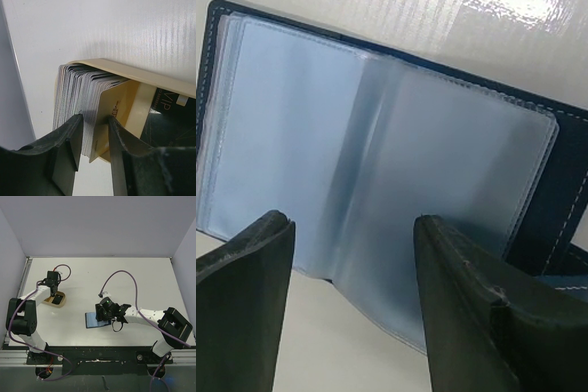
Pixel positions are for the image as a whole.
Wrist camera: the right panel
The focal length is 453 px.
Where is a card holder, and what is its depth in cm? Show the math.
Position in the image: (374, 158)
Endpoints: (353, 305), (431, 61)
Size in the image = √((431 − 353)² + (305 − 61)²) = 256 px
True size ≈ 10.3 cm
Distance = focal length × true size ÷ size in the image = 453 × 10.3 ÷ 256 = 18.2 cm
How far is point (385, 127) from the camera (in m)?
0.169
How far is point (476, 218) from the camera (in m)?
0.165
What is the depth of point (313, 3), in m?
0.178
